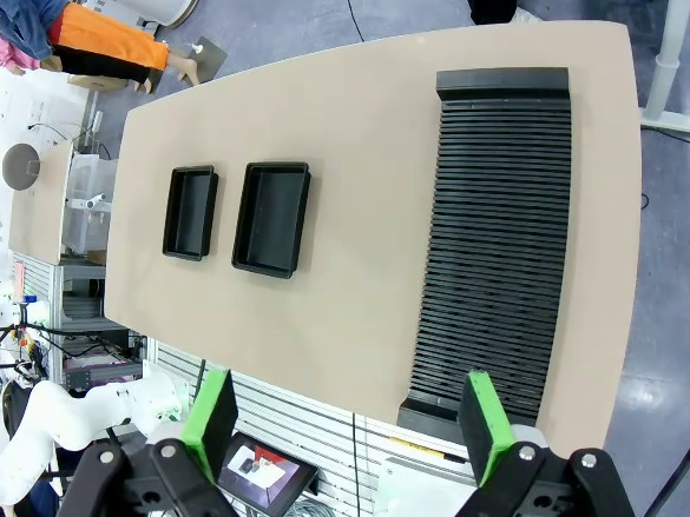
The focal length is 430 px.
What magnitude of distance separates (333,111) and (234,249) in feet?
0.969

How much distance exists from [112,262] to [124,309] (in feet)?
0.484

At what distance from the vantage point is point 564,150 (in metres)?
0.458

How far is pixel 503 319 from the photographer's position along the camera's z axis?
1.611ft

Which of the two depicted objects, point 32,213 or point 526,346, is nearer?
point 526,346

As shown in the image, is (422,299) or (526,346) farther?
(422,299)

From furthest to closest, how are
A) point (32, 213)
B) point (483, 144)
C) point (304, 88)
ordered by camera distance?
point (32, 213), point (304, 88), point (483, 144)

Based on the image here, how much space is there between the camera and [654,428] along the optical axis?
1032mm

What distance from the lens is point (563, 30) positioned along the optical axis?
47.1cm

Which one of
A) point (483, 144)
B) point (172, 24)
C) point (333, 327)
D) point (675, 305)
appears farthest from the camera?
point (172, 24)

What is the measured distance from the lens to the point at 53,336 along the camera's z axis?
5.593 feet

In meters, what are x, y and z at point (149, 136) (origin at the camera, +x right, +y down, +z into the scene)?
(-0.502, -0.317, 0.976)

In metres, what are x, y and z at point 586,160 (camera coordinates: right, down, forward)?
(0.301, -0.123, 0.457)

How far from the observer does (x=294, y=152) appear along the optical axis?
709 millimetres

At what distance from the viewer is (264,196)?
74.0 centimetres

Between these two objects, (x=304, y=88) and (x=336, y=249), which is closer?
(x=336, y=249)

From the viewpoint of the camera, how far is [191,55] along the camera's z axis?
2326 millimetres

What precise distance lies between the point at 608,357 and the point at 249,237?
605 millimetres

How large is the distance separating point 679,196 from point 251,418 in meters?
1.420

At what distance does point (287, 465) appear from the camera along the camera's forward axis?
0.831 metres

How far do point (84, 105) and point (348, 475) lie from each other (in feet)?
12.421

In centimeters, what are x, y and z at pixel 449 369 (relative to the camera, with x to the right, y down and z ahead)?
(13.6, 14.3, 52.3)

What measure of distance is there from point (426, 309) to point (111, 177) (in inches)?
86.10
